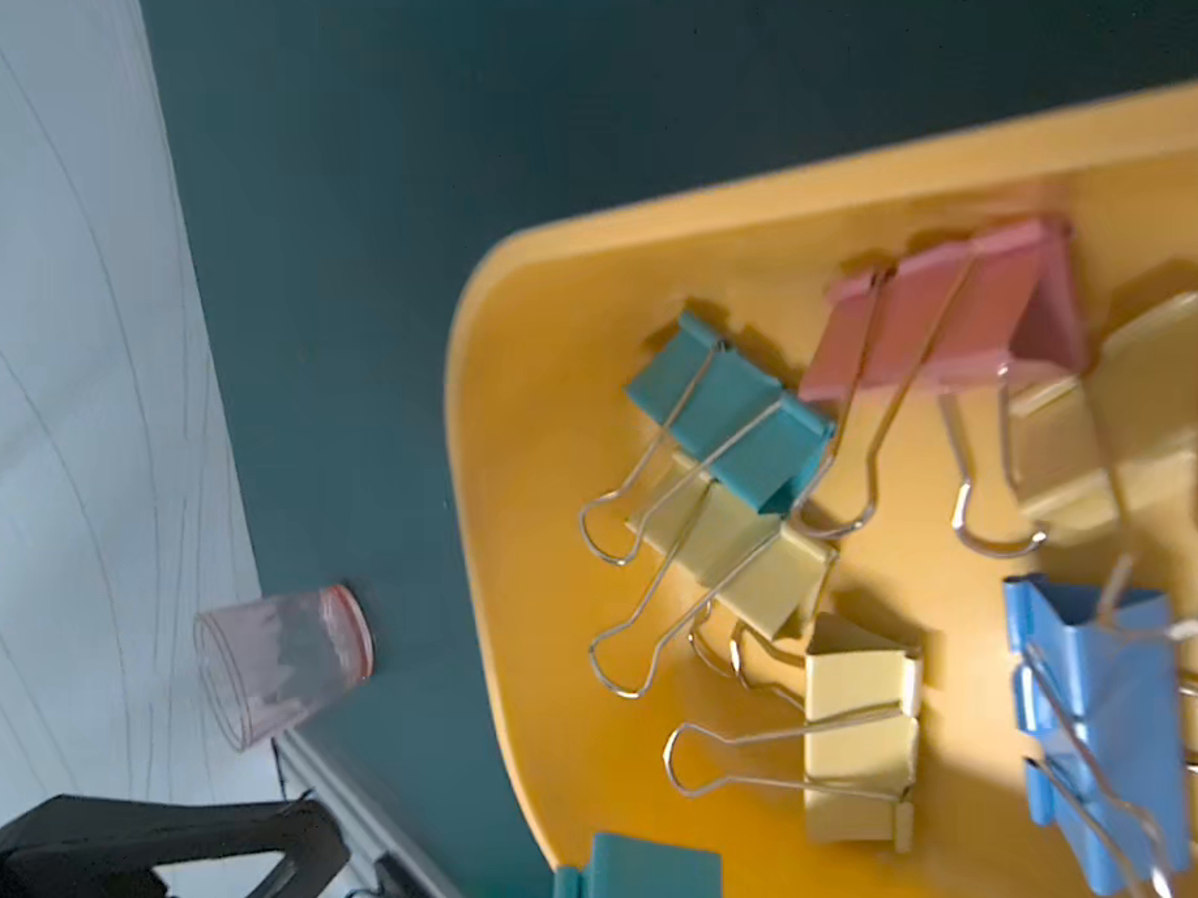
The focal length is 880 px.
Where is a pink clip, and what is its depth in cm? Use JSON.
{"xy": [1018, 325], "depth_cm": 15.2}
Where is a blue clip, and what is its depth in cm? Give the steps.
Location: (714, 401)
Endpoints: (653, 358), (809, 481)
Apparent size = sqrt((809 - 653)**2 + (481 - 358)**2) = 199 px
True size ~ 5.2 cm
Depth = focal length * true size / apparent size = 880 * 5.2 / 199 = 23.0 cm
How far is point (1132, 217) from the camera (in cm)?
15.2
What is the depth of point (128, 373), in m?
0.60
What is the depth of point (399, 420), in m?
0.39
